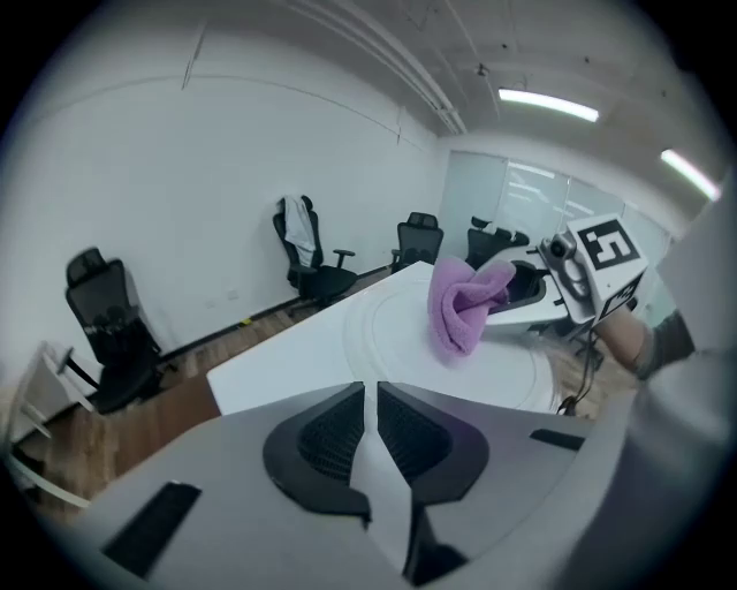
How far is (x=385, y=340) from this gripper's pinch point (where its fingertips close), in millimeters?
76

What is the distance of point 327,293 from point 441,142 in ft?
11.935

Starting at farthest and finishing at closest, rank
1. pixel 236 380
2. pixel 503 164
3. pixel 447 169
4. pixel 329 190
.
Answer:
pixel 447 169
pixel 503 164
pixel 329 190
pixel 236 380

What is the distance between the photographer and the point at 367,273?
2.566 metres

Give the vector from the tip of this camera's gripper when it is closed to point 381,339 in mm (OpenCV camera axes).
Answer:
(9, -7, 76)

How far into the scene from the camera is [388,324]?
0.681 ft

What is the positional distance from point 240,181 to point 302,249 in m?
0.776

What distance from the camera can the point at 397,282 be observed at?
300 mm

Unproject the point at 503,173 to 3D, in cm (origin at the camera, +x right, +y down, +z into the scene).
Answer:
(231.2, -209.4, 209.6)

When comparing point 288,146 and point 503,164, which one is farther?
point 503,164

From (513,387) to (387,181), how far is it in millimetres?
2588

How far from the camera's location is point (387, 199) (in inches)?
87.87

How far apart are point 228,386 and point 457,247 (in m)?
3.628

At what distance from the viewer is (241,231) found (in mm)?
1221

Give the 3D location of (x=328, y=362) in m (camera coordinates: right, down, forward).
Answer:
(-0.036, 0.062, 0.157)

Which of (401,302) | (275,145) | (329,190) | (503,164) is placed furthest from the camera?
(503,164)

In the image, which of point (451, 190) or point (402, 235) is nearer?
point (402, 235)

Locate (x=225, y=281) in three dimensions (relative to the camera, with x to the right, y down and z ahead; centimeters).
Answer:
(-125.8, -14.1, 129.6)

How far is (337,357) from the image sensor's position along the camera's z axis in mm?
163

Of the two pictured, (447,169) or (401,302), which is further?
(447,169)

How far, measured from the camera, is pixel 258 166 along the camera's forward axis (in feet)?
3.501

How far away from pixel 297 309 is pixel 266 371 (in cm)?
191.6

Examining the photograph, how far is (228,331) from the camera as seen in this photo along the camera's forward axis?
4.848 ft

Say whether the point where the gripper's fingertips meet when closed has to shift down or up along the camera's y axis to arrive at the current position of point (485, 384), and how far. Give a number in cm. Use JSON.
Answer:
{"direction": "down", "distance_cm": 3.1}

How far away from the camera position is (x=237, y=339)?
1.460 meters

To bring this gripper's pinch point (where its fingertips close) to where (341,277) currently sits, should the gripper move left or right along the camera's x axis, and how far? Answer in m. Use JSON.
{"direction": "left", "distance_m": 0.250}

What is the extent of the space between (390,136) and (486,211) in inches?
79.09
